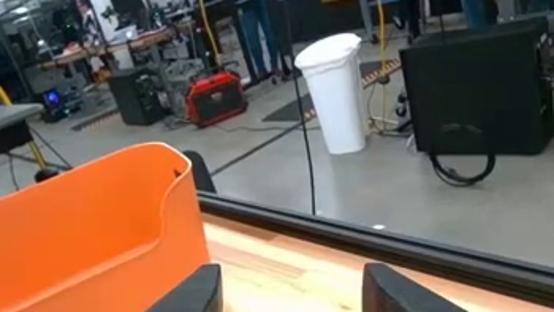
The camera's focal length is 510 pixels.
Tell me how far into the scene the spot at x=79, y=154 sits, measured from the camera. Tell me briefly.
The camera depth at the spot at x=79, y=154 is 4.42 metres.
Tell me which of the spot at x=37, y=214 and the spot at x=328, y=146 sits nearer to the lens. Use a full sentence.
Depth-wise, of the spot at x=37, y=214 and the spot at x=328, y=146, the nearer is the spot at x=37, y=214.
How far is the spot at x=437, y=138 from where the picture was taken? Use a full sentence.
From the look of it, the spot at x=437, y=138 is 2.54 metres from the camera.
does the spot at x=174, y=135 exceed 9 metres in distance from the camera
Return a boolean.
False
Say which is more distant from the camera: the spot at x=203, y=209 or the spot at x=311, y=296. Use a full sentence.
Between the spot at x=311, y=296 and the spot at x=203, y=209, the one that lies farther from the camera is the spot at x=203, y=209.
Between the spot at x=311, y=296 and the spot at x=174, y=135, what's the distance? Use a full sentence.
As the crow flies, the spot at x=311, y=296 to the spot at x=174, y=135 is 4.12 metres.
